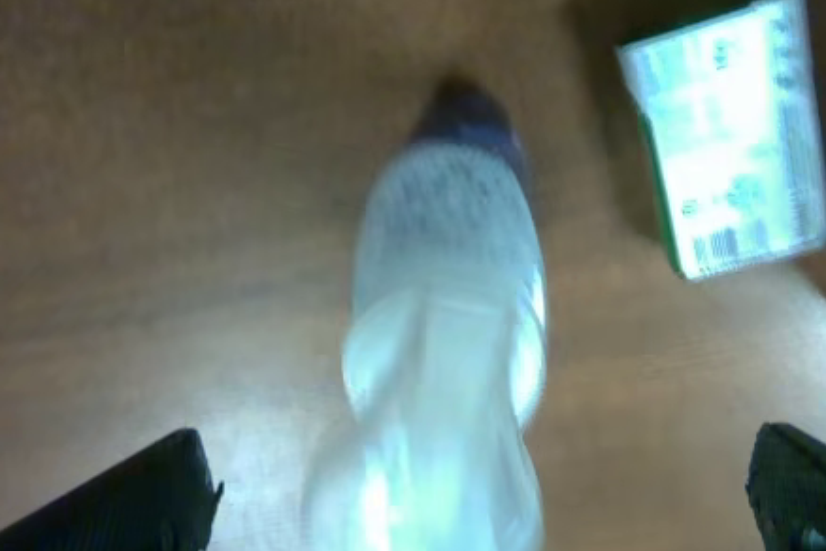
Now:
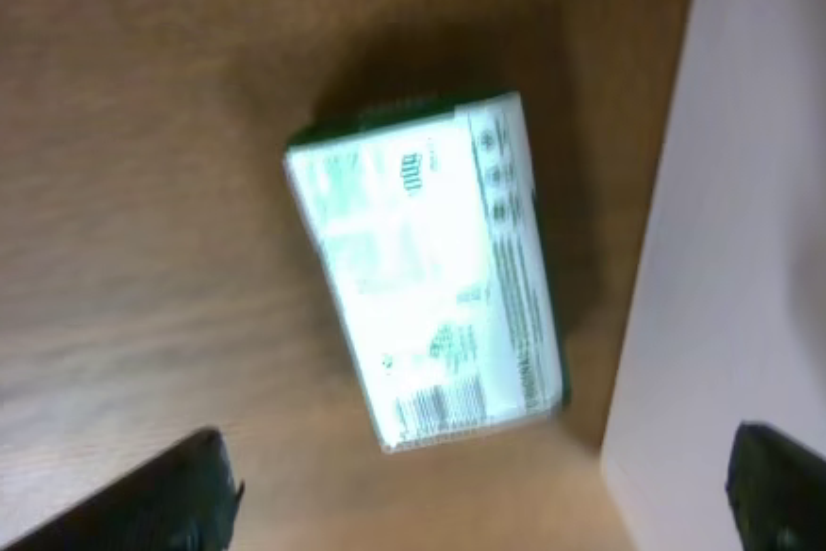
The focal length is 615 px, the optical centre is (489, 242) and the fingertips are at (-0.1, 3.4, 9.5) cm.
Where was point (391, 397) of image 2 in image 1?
[692, 238]
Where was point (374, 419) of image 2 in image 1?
[677, 256]
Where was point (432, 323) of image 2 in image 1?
[729, 176]
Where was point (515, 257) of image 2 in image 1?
[797, 118]
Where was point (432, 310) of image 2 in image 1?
[730, 164]
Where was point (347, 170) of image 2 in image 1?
[673, 57]
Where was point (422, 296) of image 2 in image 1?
[723, 152]
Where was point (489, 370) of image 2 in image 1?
[772, 214]
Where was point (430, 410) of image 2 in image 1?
[724, 248]
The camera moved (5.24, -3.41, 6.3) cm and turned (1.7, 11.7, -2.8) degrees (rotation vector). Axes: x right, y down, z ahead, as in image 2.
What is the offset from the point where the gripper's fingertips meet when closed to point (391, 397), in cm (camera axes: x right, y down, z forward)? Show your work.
Same point in image 1: (692, 238)
Lens distortion: small
Corrected for the turn = (692, 238) rotated by (-1.7, -11.7, 2.8) degrees = (559, 263)
Shift in x = 559 - 391 = 168 px
Pixels from centre = 559 - 489 = 70 px
Depth = (focal length * move right - pixels from centre * move ahead) / shift = (615 * 5.24 - 70 * 6.3) / 168 = (3222.6 - 441) / 168 = 2781.6 / 168 = 16.6 cm
Right of the camera = (x - centre x) * depth / focal length = (391 - 489) * 16.6 / 615 = -2.6 cm
Down from the camera = (y - centre y) * depth / focal length = (397 - 242) * 16.6 / 615 = 4.2 cm
From the fingertips = (right, down, depth) - fingertips = (-2.6, 4.2, 16.6) - (-0.1, 3.4, 9.5) = (-2.5, 0.8, 7.1) cm
If I closed now, would that point be between the fingertips? no
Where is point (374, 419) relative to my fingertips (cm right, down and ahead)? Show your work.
Same point in image 1: (677, 256)
Lens distortion: small
Corrected for the turn = (677, 256) rotated by (-1.7, -11.7, 2.8) degrees = (545, 279)
Shift in x = 545 - 374 = 171 px
Pixels from centre = 545 - 489 = 56 px
Depth = (focal length * move right - pixels from centre * move ahead) / shift = (615 * 5.24 - 56 * 6.3) / 171 = (3222.6 - 352.8) / 171 = 2869.8 / 171 = 16.8 cm
Right of the camera = (x - centre x) * depth / focal length = (374 - 489) * 16.8 / 615 = -3.1 cm
Down from the camera = (y - centre y) * depth / focal length = (419 - 242) * 16.8 / 615 = 4.8 cm
From the fingertips = (right, down, depth) - fingertips = (-3.1, 4.8, 16.8) - (-0.1, 3.4, 9.5) = (-3.0, 1.4, 7.3) cm
If I closed now, would that point be between the fingertips? no
